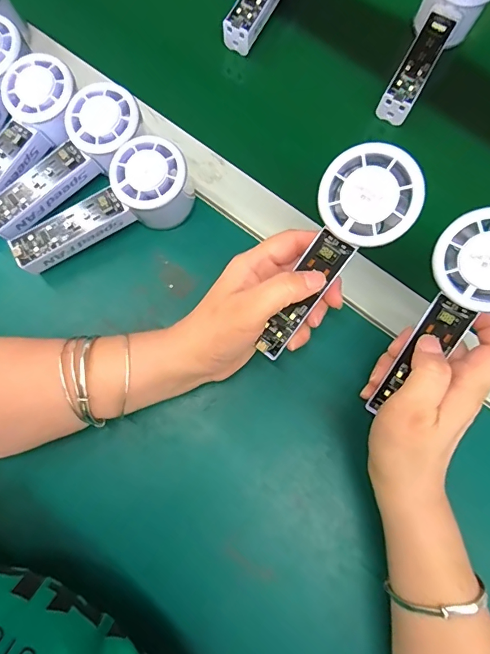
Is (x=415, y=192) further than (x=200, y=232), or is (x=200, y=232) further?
(x=200, y=232)

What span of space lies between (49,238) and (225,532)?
26.4cm

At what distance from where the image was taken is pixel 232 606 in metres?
0.330

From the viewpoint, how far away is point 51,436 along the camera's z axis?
313 millimetres

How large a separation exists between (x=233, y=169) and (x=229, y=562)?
0.322m

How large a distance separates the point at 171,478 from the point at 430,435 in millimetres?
192

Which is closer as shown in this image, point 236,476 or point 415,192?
point 415,192

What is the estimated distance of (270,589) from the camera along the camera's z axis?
13.07 inches

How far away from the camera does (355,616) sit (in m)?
0.324

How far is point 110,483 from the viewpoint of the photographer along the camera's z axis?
1.121 ft

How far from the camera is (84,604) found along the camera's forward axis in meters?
0.251

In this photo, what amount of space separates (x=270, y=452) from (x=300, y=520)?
0.053 meters

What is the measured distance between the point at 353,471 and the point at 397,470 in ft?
0.206

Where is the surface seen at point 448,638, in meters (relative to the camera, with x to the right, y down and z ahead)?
(0.119, 0.183, 0.273)

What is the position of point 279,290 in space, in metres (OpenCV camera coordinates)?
(0.021, -0.023, 0.274)

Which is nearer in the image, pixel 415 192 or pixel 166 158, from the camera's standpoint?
pixel 415 192

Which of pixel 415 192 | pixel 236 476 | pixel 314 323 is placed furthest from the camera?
pixel 236 476

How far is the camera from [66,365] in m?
0.296

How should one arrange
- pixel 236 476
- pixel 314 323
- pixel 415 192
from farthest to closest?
pixel 236 476 → pixel 314 323 → pixel 415 192

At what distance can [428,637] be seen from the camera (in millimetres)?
281

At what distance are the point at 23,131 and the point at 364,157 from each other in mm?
271

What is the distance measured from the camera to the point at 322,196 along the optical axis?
26.6 centimetres

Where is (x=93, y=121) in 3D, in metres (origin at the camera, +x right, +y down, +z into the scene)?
(-0.117, -0.159, 0.329)
